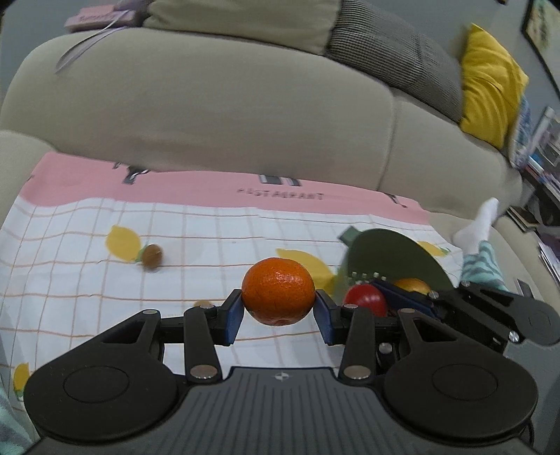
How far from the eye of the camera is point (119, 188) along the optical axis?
353 mm

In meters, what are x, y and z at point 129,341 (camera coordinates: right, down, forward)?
(-0.054, 0.038, 0.076)

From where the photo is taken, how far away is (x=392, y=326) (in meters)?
0.088

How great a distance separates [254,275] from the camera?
131 millimetres

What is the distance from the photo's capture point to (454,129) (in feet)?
2.048

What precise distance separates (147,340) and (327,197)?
1.515 feet

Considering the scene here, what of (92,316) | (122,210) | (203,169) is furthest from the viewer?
(203,169)

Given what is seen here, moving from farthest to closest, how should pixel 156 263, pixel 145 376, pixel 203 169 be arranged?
pixel 203 169
pixel 156 263
pixel 145 376

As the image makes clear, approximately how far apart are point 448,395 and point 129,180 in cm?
45.4

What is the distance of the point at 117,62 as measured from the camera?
342 millimetres

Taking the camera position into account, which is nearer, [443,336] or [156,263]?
[443,336]

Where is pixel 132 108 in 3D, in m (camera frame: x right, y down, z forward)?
(-0.280, -0.236, 0.389)

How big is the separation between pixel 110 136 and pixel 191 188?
8.38 inches

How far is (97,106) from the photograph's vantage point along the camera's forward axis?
0.363 m

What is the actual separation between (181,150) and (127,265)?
10.48 inches

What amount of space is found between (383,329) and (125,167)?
48.9 cm

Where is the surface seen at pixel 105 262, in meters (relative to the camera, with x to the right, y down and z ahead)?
(-0.213, 0.034, 0.264)

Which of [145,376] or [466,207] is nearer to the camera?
[145,376]

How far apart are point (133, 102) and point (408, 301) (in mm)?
516

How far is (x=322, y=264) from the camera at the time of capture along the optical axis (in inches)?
14.44

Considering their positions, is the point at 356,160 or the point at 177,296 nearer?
the point at 177,296

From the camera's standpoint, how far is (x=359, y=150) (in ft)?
1.830

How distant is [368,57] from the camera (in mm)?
494
